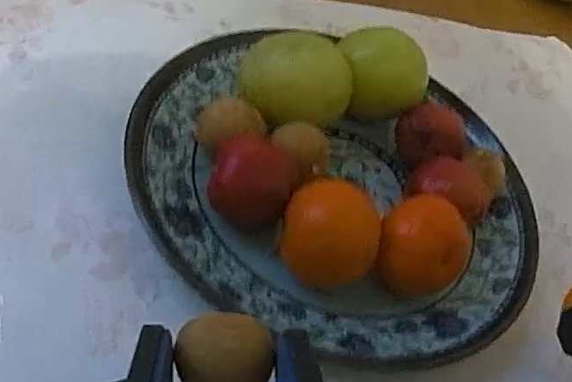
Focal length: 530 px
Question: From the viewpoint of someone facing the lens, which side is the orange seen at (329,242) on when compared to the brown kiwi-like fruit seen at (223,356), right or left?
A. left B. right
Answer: A

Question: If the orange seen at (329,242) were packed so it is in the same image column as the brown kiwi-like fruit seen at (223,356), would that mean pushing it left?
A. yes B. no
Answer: A

